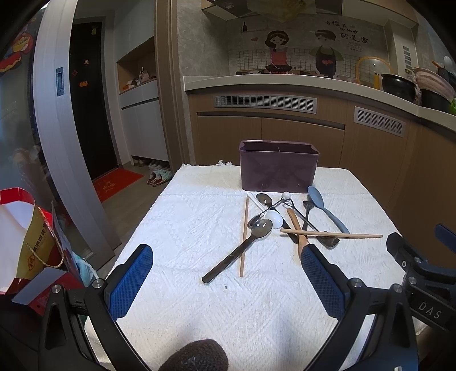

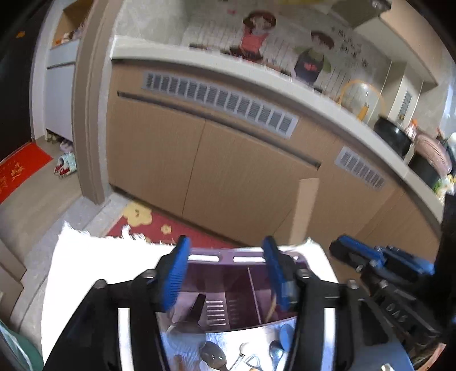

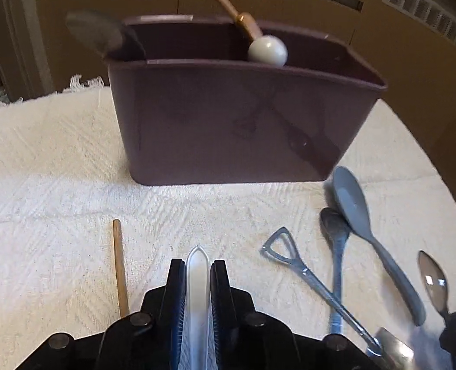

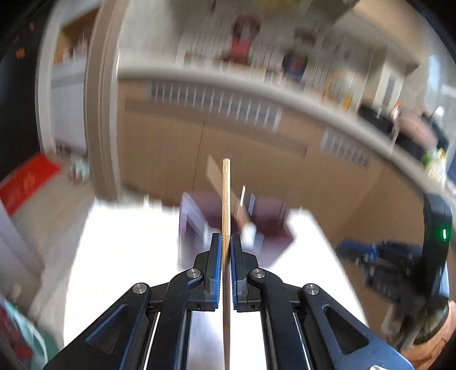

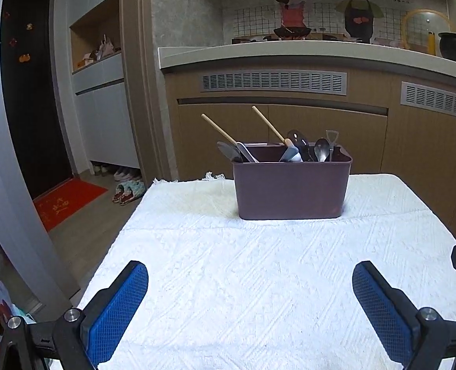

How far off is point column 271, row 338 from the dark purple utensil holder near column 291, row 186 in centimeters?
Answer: ~22.6cm
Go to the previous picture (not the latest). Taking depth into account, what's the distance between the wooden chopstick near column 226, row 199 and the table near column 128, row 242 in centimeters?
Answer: ~26.6cm
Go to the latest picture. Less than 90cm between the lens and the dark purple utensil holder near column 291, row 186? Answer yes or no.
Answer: yes
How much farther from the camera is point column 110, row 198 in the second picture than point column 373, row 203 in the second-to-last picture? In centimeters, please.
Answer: 28.0cm
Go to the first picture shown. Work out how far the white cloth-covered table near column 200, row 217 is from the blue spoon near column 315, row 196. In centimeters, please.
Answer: ~27.0cm
